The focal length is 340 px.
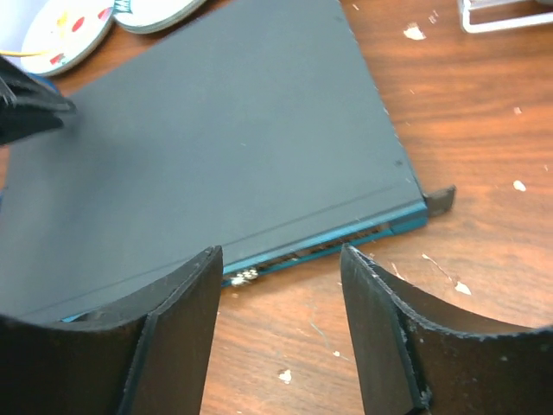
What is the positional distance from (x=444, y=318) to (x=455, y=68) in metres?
0.28

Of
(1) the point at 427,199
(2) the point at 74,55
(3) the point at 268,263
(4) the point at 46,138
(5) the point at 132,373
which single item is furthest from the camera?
(2) the point at 74,55

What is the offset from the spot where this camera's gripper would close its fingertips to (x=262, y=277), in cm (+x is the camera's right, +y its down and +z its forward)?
(-1.6, 3.7, 13.6)

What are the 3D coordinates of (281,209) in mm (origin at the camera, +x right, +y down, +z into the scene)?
(-2, -2, 251)

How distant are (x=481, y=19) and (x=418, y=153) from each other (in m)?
0.13

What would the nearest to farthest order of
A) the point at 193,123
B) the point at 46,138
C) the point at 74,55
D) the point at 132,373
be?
the point at 132,373 → the point at 193,123 → the point at 46,138 → the point at 74,55

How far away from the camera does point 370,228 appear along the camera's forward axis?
0.755 ft

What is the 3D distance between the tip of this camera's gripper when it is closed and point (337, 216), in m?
0.09

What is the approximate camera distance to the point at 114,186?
33.2 cm

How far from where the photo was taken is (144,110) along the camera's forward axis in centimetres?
35.2

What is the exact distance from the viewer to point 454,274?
0.23 m

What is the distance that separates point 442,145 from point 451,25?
0.393 feet

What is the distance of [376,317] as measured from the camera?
0.308 ft

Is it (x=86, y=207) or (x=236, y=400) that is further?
(x=86, y=207)

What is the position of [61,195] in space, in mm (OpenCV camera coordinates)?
(-237, -18, 359)

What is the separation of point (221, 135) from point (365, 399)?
0.802 feet

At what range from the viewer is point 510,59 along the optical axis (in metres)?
0.27

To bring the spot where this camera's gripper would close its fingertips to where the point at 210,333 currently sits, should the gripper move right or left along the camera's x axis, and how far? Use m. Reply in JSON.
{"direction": "left", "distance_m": 0.026}

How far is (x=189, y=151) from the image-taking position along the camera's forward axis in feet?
1.01

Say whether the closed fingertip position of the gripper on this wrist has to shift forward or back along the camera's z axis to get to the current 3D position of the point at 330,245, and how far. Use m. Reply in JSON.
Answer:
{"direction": "forward", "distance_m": 0.098}

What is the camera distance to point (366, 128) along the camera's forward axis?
24.7 cm

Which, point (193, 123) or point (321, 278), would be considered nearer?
point (321, 278)

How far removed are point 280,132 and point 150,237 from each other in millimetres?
141

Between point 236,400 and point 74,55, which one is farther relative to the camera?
point 74,55

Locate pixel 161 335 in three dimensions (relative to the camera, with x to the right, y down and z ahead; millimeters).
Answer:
(-28, 28, 76)

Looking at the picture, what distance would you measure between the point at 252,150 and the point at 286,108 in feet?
0.15

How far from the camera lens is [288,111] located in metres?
0.28
